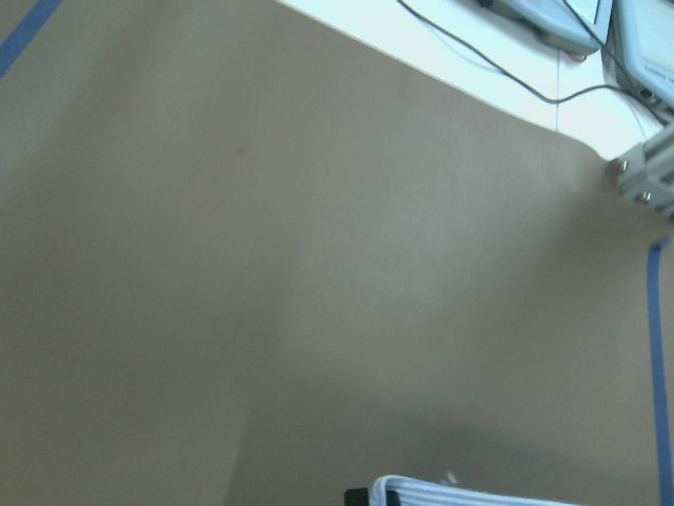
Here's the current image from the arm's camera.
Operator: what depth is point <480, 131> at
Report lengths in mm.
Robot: ~333 mm
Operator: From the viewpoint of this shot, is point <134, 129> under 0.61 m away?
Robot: Yes
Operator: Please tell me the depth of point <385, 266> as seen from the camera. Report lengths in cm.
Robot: ~26.5 cm
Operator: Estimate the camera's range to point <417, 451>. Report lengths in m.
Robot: ~0.229 m
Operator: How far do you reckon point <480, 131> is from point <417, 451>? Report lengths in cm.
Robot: ~21.3 cm
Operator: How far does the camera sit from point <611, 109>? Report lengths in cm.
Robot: ~57.9 cm
